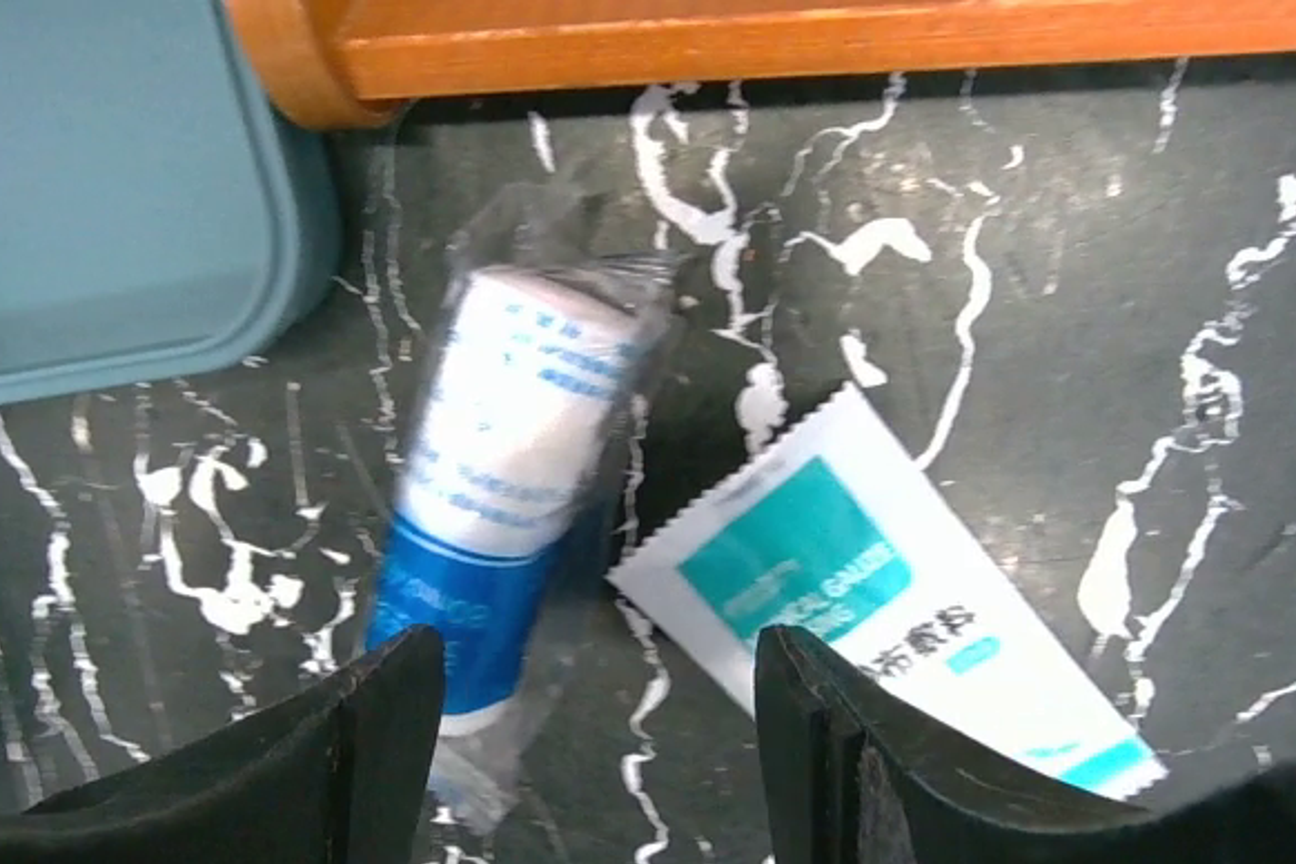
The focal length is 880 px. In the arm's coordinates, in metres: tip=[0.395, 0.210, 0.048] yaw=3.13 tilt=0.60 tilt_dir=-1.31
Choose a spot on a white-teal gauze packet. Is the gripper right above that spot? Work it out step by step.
White-teal gauze packet: at (889, 597)
Going straight down, the gripper lands at: (626, 582)
Gap right in the picture: about 0.051 m
Gap up in the picture: about 0.000 m
Picture right, in the arm's axes = (cos(yaw), sin(yaw)) = (cos(3.13), sin(3.13)) = (-1.000, 0.012)
Picture up, in the arm's axes = (-sin(yaw), cos(yaw)) = (-0.012, -1.000)
Move = gap right * picture right + gap up * picture up = 0.051 * (-1.000, 0.012) + 0.000 * (-0.012, -1.000) = (-0.051, 0.001) m
Goal = tip + move = (0.395, 0.210) + (-0.051, 0.001) = (0.344, 0.211) m
Length of the move = sqrt((-0.051)^2 + 0.001^2) = 0.051 m
Lined up (within 0.02 m)? 0.051 >= 0.02, so no
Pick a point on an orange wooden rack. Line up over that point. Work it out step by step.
Orange wooden rack: at (822, 34)
Going straight down, the gripper lands at: (626, 582)
Gap right in the picture: about 0.031 m
Gap up in the picture: about 0.091 m
Picture right, in the arm's axes = (cos(yaw), sin(yaw)) = (cos(3.13), sin(3.13)) = (-1.000, 0.012)
Picture up, in the arm's axes = (-sin(yaw), cos(yaw)) = (-0.012, -1.000)
Move = gap right * picture right + gap up * picture up = 0.031 * (-1.000, 0.012) + 0.091 * (-0.012, -1.000) = (-0.032, -0.091) m
Goal = tip + move = (0.395, 0.210) + (-0.032, -0.091) = (0.363, 0.119) m
Length of the move = sqrt((-0.032)^2 + (-0.091)^2) = 0.096 m
Lined up to begin with (within 0.02 m)? 0.096 >= 0.02, so no
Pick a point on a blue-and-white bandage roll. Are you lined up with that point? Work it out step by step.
Blue-and-white bandage roll: at (499, 502)
Going straight down, the gripper lands at: (626, 582)
Gap right in the picture: about -0.017 m
Gap up in the picture: about 0.023 m
Picture right, in the arm's axes = (cos(yaw), sin(yaw)) = (cos(3.13), sin(3.13)) = (-1.000, 0.012)
Picture up, in the arm's axes = (-sin(yaw), cos(yaw)) = (-0.012, -1.000)
Move = gap right * picture right + gap up * picture up = -0.017 * (-1.000, 0.012) + 0.023 * (-0.012, -1.000) = (0.017, -0.023) m
Goal = tip + move = (0.395, 0.210) + (0.017, -0.023) = (0.412, 0.187) m
Length of the move = sqrt(0.017^2 + (-0.023)^2) = 0.029 m
Lined up (within 0.02 m)? 0.029 >= 0.02, so no
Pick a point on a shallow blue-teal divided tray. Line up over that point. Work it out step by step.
Shallow blue-teal divided tray: at (87, 201)
Going straight down, the gripper lands at: (626, 582)
Gap right in the picture: about -0.104 m
Gap up in the picture: about 0.072 m
Picture right, in the arm's axes = (cos(yaw), sin(yaw)) = (cos(3.13), sin(3.13)) = (-1.000, 0.012)
Picture up, in the arm's axes = (-sin(yaw), cos(yaw)) = (-0.012, -1.000)
Move = gap right * picture right + gap up * picture up = -0.104 * (-1.000, 0.012) + 0.072 * (-0.012, -1.000) = (0.103, -0.073) m
Goal = tip + move = (0.395, 0.210) + (0.103, -0.073) = (0.498, 0.137) m
Length of the move = sqrt(0.103^2 + (-0.073)^2) = 0.126 m
Lined up to begin with (within 0.02 m)? 0.126 >= 0.02, so no
